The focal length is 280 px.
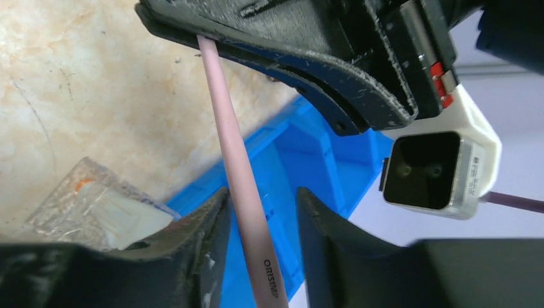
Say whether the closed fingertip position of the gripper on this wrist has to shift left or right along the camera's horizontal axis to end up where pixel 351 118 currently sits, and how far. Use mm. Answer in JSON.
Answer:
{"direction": "right", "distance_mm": 45}

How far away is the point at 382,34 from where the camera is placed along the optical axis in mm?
116

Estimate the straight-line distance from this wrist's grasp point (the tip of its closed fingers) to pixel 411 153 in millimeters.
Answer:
87

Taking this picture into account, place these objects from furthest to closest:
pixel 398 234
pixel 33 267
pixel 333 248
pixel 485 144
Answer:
pixel 398 234, pixel 485 144, pixel 333 248, pixel 33 267

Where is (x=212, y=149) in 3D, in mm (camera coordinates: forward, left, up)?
(428, 93, 9)

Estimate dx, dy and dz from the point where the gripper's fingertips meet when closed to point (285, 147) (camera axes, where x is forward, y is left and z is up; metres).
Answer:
(0.357, -0.029, 0.036)

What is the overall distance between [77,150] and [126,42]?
134 millimetres

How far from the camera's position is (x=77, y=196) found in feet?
0.95

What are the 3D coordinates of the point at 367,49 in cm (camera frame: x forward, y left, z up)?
(12.3, -4.2, 4.7)

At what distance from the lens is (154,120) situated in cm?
35.7

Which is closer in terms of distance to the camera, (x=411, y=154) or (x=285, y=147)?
(x=411, y=154)

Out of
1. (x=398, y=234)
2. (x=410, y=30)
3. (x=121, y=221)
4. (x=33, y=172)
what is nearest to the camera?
(x=410, y=30)

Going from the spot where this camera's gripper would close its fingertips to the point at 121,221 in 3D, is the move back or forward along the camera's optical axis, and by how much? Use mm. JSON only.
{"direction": "forward", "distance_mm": 72}

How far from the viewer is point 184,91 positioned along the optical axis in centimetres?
38.1

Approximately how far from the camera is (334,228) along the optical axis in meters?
0.09

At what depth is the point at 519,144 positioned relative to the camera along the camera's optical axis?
63.0cm

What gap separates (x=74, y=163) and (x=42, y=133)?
0.139ft

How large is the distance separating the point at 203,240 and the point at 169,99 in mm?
326

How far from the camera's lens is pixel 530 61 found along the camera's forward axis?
146mm

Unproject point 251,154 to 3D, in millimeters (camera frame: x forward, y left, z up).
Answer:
(416, 31, 1)

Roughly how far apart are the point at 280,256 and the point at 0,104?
372mm

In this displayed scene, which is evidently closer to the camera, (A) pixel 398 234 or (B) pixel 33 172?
(B) pixel 33 172

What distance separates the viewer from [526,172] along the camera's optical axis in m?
0.59

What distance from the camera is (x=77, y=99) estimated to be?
0.965 ft

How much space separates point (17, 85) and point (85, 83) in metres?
0.06

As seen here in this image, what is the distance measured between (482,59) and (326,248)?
2.996 feet

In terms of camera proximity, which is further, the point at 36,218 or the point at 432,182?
the point at 36,218
